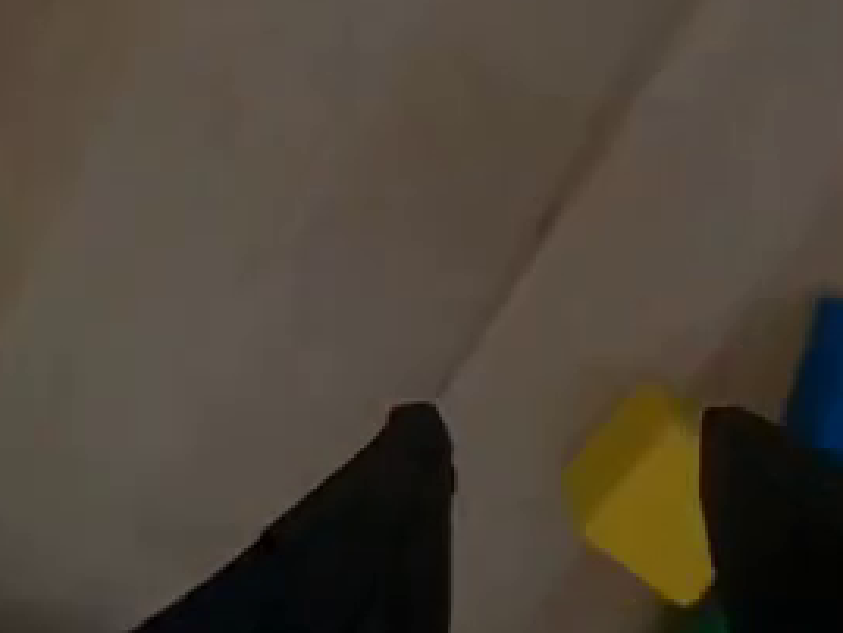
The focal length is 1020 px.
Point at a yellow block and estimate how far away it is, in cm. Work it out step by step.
Pixel: (634, 468)
Edges: (627, 400), (642, 578)
Span in pixels = √((642 − 627)² + (578 − 400)²) = 179 px
True span ≈ 3.8 cm
Depth = focal length × true span / span in pixels = 1020 × 3.8 / 179 = 21.7 cm
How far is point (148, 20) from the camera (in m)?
0.209
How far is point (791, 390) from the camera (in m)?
0.232
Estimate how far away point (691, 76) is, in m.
0.218
